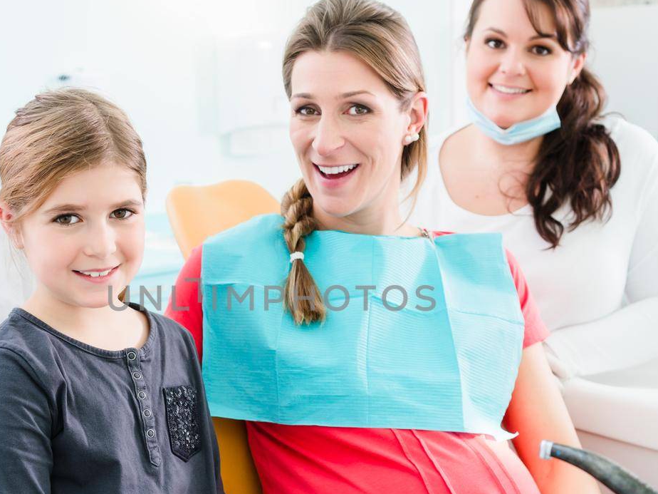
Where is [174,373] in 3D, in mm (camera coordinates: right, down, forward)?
(-194, 159, 1207)

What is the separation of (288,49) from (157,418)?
618 millimetres

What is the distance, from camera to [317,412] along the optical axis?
4.40 feet

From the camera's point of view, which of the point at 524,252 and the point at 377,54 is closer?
the point at 377,54

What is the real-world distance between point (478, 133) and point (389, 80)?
75cm

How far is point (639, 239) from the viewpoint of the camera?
2.00 meters

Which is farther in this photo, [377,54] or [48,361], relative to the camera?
[377,54]

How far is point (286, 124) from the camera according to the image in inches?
136

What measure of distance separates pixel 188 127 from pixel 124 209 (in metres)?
2.25

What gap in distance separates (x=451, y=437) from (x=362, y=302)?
0.24 meters

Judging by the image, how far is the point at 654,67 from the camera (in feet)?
13.1

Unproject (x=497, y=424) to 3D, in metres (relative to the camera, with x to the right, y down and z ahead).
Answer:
(0.25, 0.26, 1.44)

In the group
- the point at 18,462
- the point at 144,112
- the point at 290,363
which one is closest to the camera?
the point at 18,462

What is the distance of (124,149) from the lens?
1.14m

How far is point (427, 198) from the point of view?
2042mm

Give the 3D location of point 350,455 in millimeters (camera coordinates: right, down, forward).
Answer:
(29, 288, 1331)

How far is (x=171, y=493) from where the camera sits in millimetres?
1116

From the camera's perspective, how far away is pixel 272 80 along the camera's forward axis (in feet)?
11.0

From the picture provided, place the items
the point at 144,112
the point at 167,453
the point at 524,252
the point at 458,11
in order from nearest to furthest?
the point at 167,453 < the point at 524,252 < the point at 144,112 < the point at 458,11

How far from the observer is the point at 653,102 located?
4.03 meters

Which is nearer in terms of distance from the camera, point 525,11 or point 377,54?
point 377,54

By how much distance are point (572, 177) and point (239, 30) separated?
1.81 m

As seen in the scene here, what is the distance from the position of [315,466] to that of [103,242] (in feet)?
1.50
